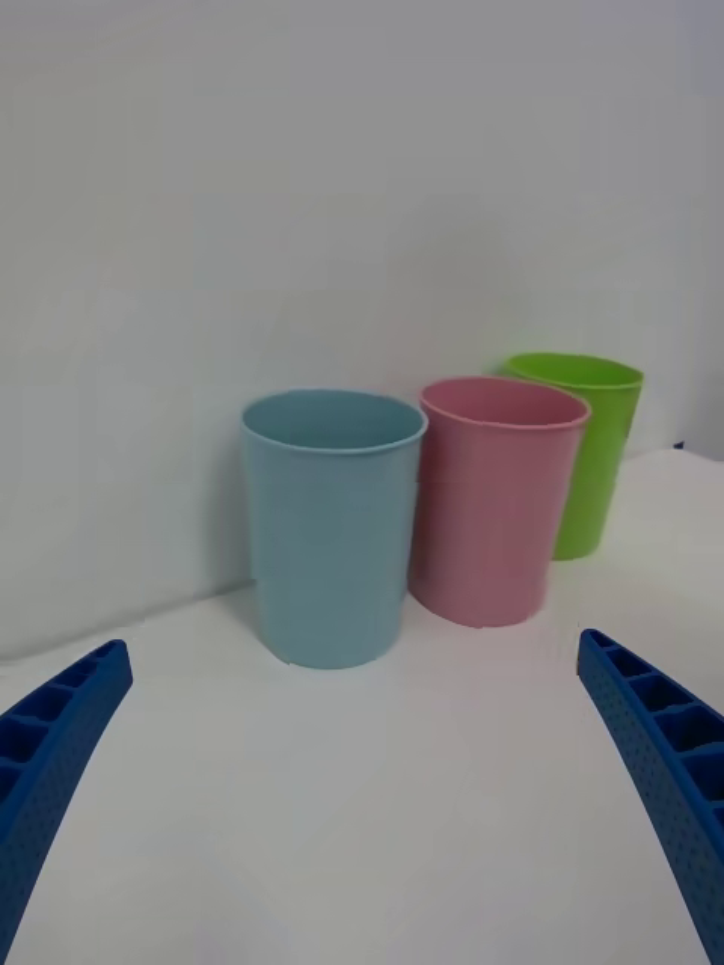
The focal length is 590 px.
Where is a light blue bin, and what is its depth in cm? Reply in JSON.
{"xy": [331, 501], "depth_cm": 46.9}
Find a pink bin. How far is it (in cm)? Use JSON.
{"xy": [493, 477], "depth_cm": 53.9}
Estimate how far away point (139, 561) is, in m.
0.582
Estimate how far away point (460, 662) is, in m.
0.561
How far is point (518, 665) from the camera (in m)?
0.557
